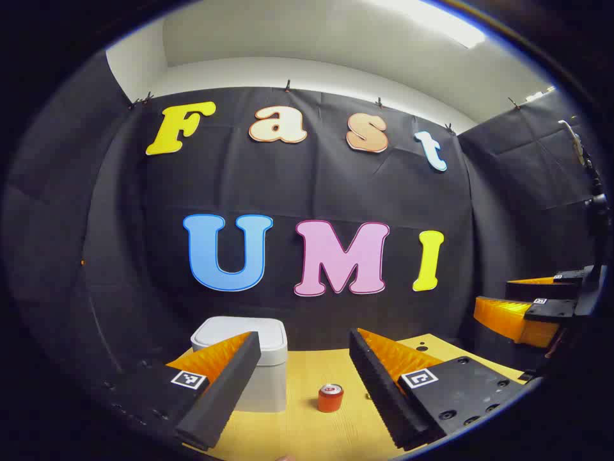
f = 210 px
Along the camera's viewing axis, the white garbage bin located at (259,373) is 30.7 cm out.
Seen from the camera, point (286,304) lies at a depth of 72.5 cm.
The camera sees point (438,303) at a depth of 78.0 cm.
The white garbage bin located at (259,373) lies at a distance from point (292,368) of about 38.7 cm.
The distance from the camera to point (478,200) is 82.3 cm.
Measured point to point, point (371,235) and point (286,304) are 44.1 cm apart.
